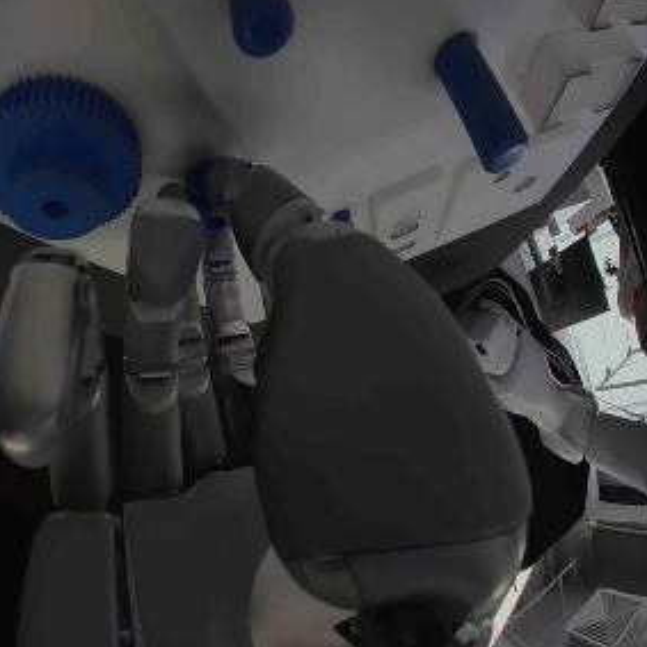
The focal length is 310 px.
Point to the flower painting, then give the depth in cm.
Flower painting not found
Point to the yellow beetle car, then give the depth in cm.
Not found
